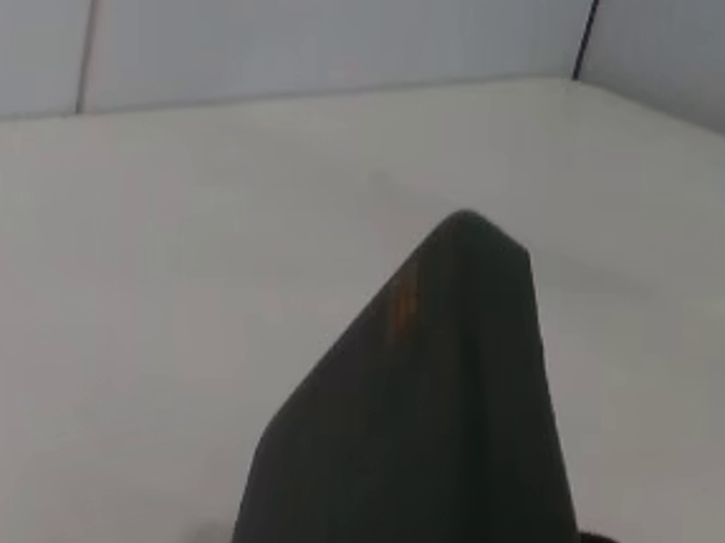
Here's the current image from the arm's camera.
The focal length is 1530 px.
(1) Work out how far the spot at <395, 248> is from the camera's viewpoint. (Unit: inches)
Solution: 20.5 inches
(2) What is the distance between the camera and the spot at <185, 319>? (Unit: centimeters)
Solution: 42.2 centimeters
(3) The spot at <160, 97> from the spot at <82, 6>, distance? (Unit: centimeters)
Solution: 6.1 centimeters
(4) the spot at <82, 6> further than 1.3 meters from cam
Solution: no
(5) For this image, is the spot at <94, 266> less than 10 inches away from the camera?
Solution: no
